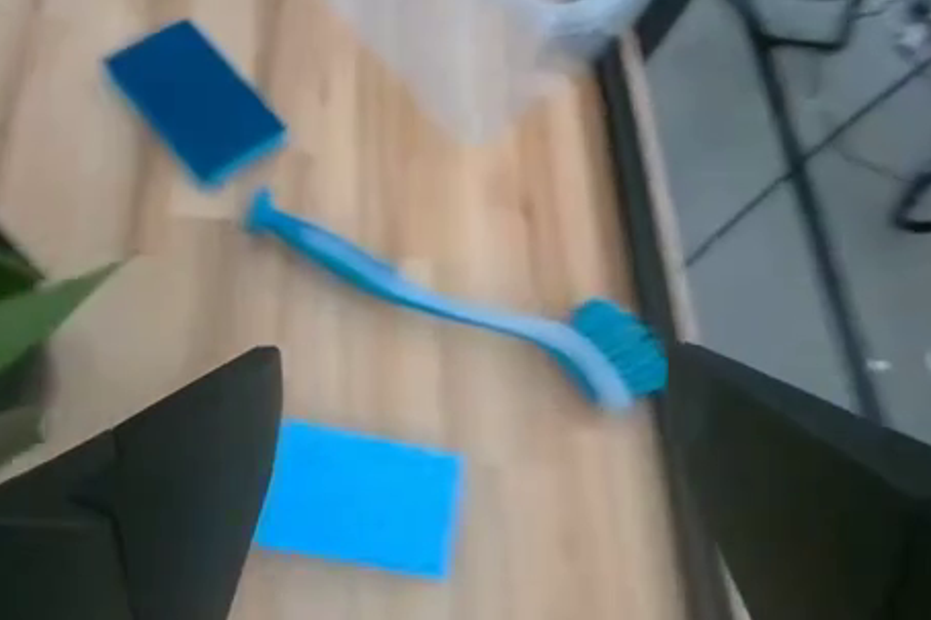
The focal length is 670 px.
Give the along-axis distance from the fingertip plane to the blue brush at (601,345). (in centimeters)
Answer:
24.5 centimeters
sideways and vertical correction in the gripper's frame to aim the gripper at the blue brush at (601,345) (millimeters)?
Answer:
Right: 95 millimeters / down: 126 millimeters
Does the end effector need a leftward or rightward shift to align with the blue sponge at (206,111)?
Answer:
Left
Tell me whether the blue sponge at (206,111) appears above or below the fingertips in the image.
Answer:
Above
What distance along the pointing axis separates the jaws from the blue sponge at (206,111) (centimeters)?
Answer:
31.8 centimeters
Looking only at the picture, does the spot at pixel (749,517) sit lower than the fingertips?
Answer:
Yes
